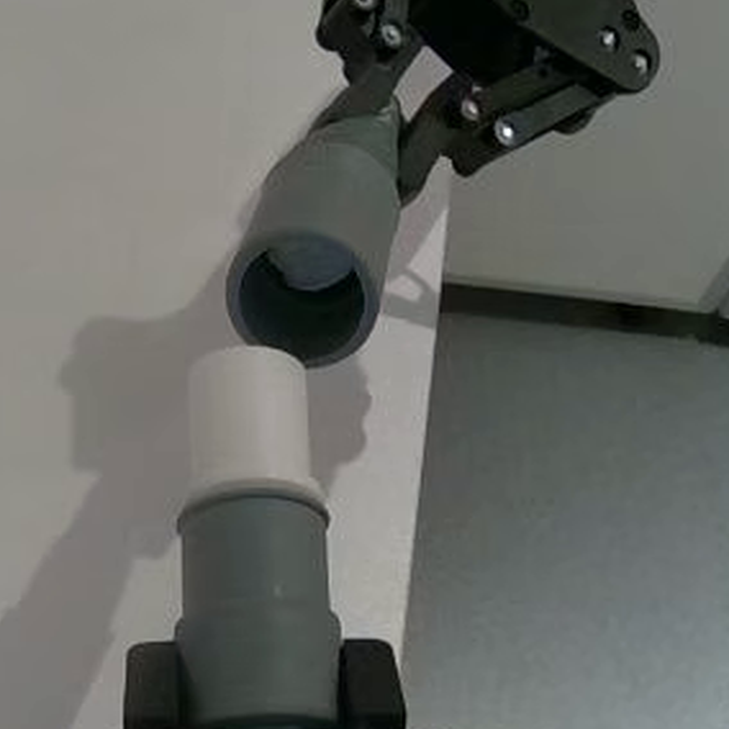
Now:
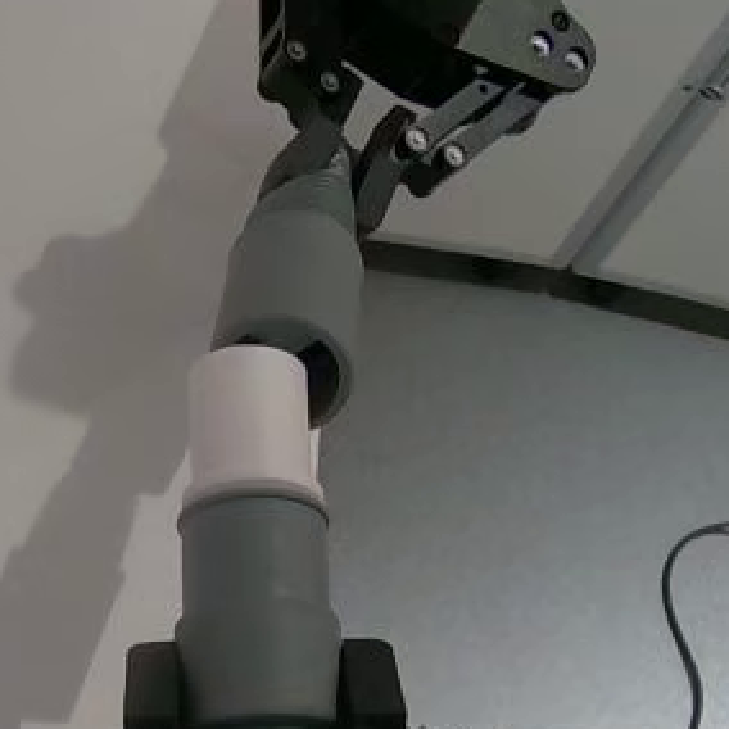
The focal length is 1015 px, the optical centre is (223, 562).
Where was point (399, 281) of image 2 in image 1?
[536, 329]
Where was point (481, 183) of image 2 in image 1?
[620, 231]
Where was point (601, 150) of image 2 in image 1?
out of view
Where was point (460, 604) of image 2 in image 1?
[601, 652]
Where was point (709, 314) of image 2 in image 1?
out of view
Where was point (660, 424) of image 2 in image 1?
out of view
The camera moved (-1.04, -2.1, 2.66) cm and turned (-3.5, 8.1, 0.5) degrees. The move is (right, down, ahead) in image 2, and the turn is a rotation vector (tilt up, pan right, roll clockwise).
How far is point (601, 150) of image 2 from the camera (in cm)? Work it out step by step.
Same point in image 1: out of view, so can't triangulate
Depth ≈ 126.0 cm
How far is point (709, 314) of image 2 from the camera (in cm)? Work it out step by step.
Same point in image 1: out of view, so can't triangulate
Depth ≈ 154.8 cm
